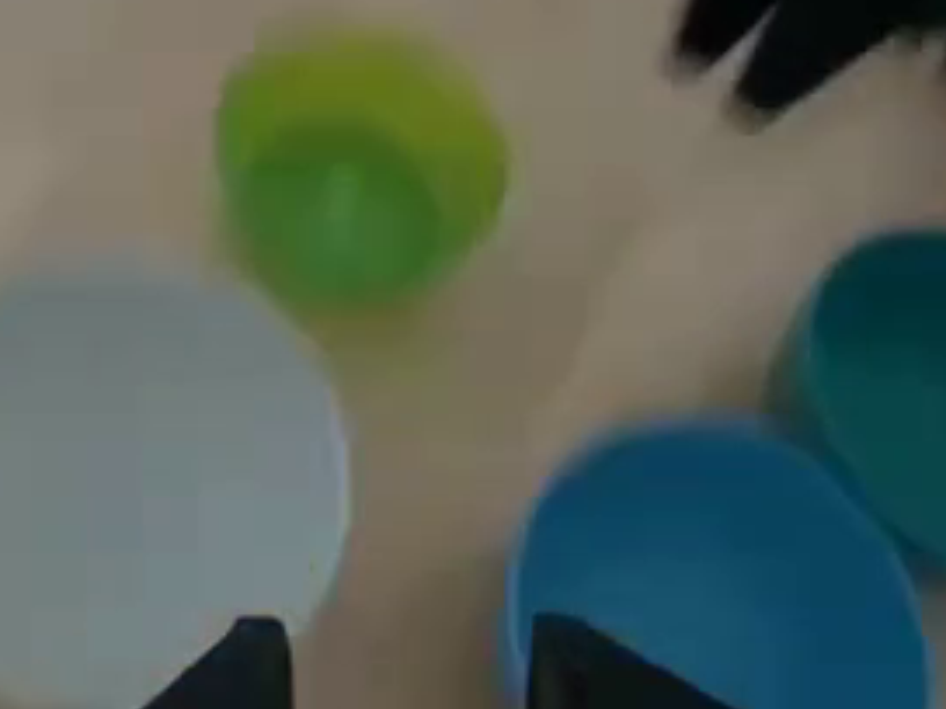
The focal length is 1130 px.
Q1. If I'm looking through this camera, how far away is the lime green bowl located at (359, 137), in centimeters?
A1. 49.4

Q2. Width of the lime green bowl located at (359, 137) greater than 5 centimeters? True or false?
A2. True.

